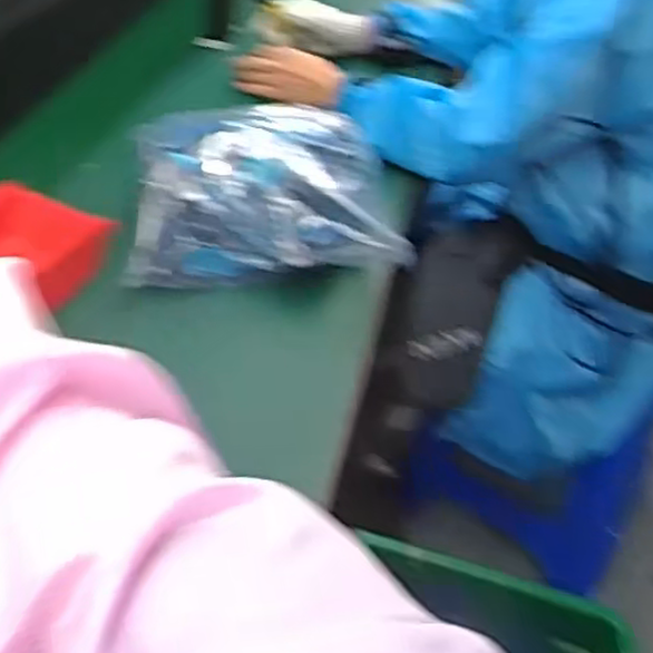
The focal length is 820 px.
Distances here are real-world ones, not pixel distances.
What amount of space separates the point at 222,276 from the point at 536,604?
16.42 inches

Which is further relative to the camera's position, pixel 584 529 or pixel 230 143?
pixel 584 529

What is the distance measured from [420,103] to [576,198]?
23.2 cm

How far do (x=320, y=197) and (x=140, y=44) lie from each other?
0.603 meters

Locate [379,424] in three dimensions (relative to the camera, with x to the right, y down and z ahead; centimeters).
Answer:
(8.6, 15.7, 141.6)

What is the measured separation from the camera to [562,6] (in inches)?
37.61

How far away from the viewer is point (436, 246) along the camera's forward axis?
1.298 metres

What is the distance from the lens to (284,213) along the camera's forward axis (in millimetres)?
796

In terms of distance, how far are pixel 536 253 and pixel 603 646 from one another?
52.0 centimetres

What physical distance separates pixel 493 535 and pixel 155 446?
122.0cm

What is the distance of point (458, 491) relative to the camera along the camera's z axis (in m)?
1.427

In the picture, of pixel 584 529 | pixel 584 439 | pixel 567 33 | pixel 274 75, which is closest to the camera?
pixel 567 33

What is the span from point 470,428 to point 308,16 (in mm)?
636

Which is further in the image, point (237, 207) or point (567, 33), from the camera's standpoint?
point (567, 33)

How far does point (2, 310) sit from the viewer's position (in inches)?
12.00

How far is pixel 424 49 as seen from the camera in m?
1.202

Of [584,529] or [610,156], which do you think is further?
[584,529]

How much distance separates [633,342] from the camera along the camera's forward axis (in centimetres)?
109.8

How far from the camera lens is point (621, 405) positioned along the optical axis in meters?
1.168

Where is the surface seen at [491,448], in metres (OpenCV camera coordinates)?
(0.219, 0.158, 1.153)

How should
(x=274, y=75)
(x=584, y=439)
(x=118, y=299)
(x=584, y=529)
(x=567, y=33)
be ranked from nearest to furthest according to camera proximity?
1. (x=118, y=299)
2. (x=567, y=33)
3. (x=274, y=75)
4. (x=584, y=439)
5. (x=584, y=529)

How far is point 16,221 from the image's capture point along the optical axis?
0.800 metres

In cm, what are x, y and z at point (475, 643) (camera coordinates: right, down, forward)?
(4.3, 9.1, 26.2)
